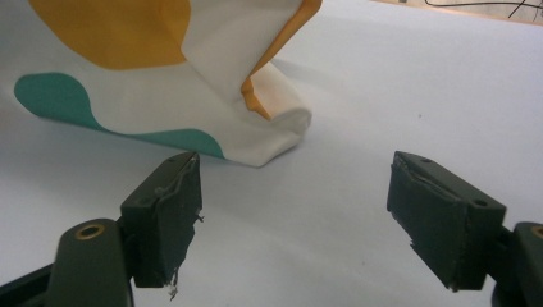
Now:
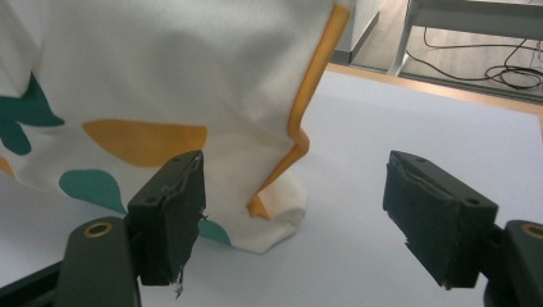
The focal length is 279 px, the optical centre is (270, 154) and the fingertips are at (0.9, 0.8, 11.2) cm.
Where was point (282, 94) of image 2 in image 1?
out of view
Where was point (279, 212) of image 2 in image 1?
[281, 112]
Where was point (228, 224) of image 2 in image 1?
[219, 133]
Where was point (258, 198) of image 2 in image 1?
[252, 85]
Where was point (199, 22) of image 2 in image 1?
out of view
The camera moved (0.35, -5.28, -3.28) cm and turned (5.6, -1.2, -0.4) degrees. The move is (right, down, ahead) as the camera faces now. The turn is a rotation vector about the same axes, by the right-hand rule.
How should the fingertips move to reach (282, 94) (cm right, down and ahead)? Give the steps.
Same point in image 1: out of view, so can't triangulate
Depth ≈ 12.8 cm
Right of the camera = (x - centre x) · depth / focal length = (282 - 270) · 12.8 / 279 = 0.6 cm
Down from the camera = (y - centre y) · depth / focal length = (94 - 154) · 12.8 / 279 = -2.8 cm
Offset = (right, down, depth) - fingertips = (0.6, -2.8, 12.8) - (0.9, 0.8, 11.2) = (-0.3, -3.6, 1.6) cm
If I closed now, would that point be between the fingertips? no
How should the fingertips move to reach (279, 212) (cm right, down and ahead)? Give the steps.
Same point in image 1: (281, 112)
Lens distortion: small
Corrected for the turn = (281, 112) rotated by (-5.6, 1.2, 0.4) degrees = (287, 140)
Parallax in y = 140 - 212 = -72 px
Pixels from centre = 140 - 154 = -14 px
Depth = (focal length · move down - pixels from centre · move ahead) / parallax = (279 · (-5.28) - (-14) · (-3.28)) / (-72) = (-1473.12 - 45.92) / (-72) = -1519.04 / (-72) = 21.1 cm
Right of the camera = (x - centre x) · depth / focal length = (279 - 270) · 21.1 / 279 = 0.7 cm
Down from the camera = (y - centre y) · depth / focal length = (212 - 154) · 21.1 / 279 = 4.4 cm
Offset = (right, down, depth) - fingertips = (0.7, 4.4, 21.1) - (0.9, 0.8, 11.2) = (-0.2, 3.6, 9.9) cm
If I closed now, would that point be between the fingertips? no
